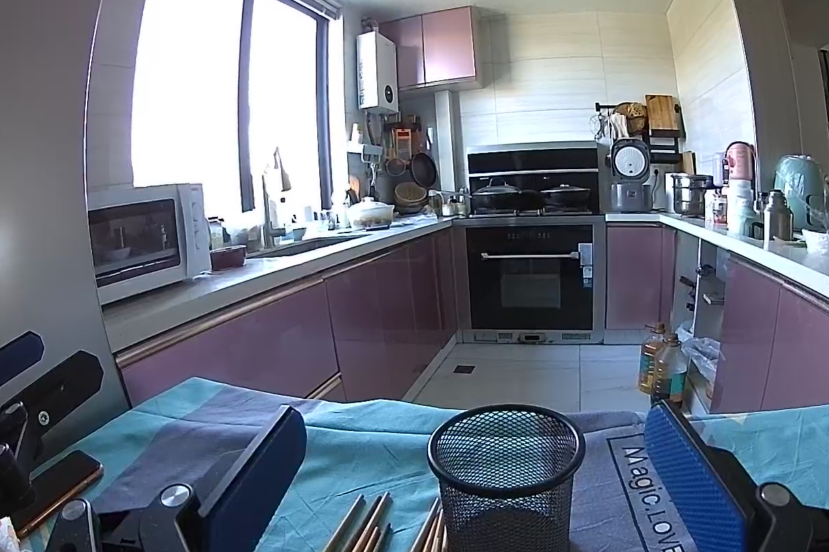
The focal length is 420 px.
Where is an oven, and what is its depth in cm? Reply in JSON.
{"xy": [536, 274], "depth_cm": 257.9}
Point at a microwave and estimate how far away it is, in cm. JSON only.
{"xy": [150, 235], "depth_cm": 77.2}
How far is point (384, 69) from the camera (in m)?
2.583
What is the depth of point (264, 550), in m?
0.243
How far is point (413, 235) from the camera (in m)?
1.973
